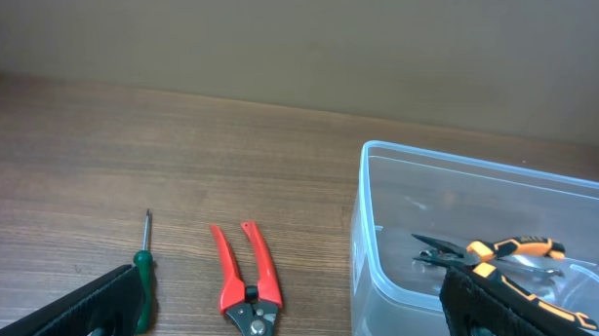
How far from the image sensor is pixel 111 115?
1.631ft

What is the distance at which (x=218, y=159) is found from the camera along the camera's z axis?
43.6 cm

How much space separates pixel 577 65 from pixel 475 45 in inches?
7.98

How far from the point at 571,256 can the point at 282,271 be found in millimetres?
333

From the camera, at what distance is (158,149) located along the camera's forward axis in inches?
17.11

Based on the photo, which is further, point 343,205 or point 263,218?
point 343,205

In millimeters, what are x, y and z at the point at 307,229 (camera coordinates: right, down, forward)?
(9, 67, 347)

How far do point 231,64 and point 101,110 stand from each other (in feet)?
0.75

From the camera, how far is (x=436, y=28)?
21.33 inches

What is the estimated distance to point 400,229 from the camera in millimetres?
368

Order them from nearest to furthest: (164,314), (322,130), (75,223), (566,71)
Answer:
(164,314) < (75,223) < (322,130) < (566,71)

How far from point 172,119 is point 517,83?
2.074 feet

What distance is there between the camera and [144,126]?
483 millimetres

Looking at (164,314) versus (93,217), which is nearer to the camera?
(164,314)

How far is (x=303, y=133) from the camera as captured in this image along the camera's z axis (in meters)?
0.53

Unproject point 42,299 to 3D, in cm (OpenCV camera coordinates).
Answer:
(-20.0, 10.2, 24.0)

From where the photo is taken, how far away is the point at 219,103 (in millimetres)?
588
